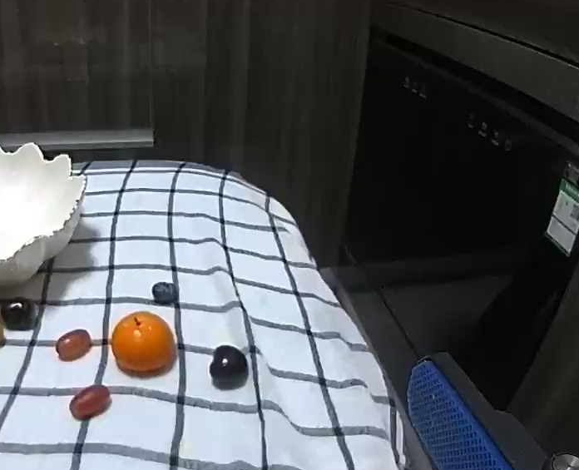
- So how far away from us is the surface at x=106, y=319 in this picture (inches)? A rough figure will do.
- 16in, roughly.
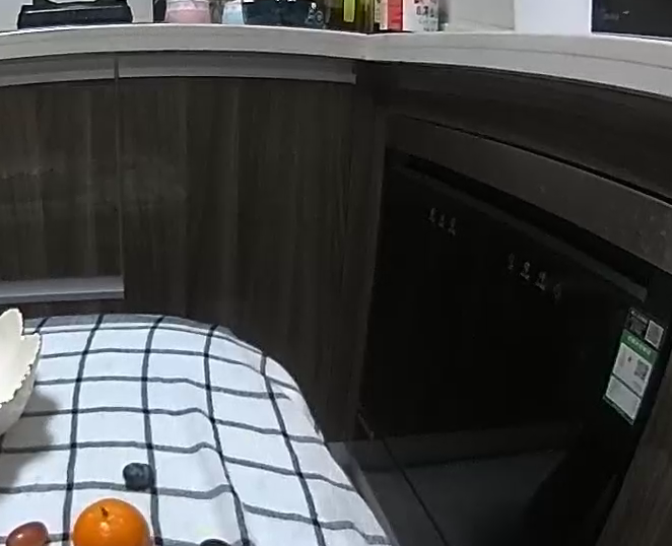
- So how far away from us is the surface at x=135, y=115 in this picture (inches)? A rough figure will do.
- 34in, roughly.
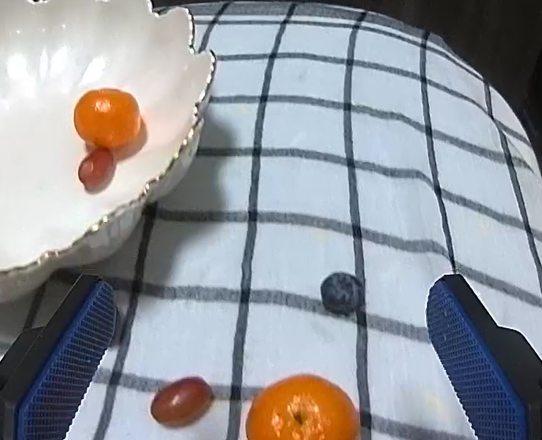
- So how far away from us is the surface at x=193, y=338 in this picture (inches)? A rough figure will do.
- 9in, roughly.
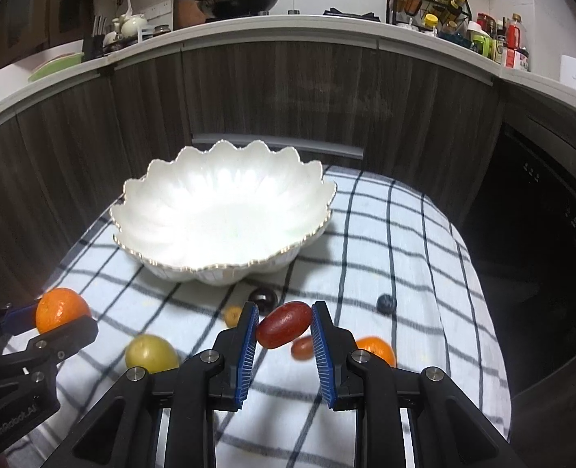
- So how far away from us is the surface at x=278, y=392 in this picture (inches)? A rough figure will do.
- 7in, roughly.
